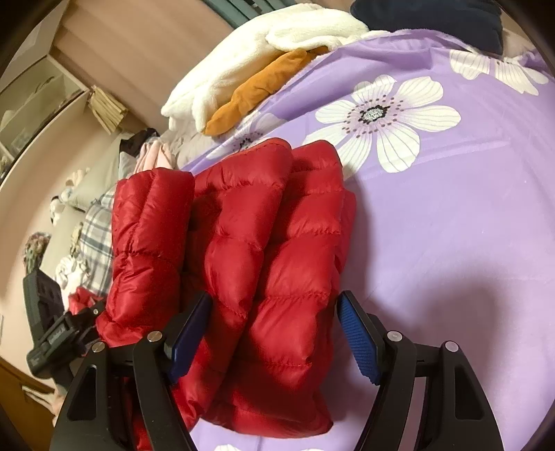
Estimate the true distance between the spot at (x=260, y=173) and the spot at (x=312, y=359). Answer in cm.
11.7 centimeters.

please estimate depth for the spot at (x=258, y=293)
Answer in cm.
12.2 centimeters.

Guess how far the spot at (x=367, y=381) is from the lens. Answer in cm.
10.8 centimeters.

How much farther away does the spot at (x=387, y=257) sit than the spot at (x=438, y=300), in cm?
4.0 centimeters.

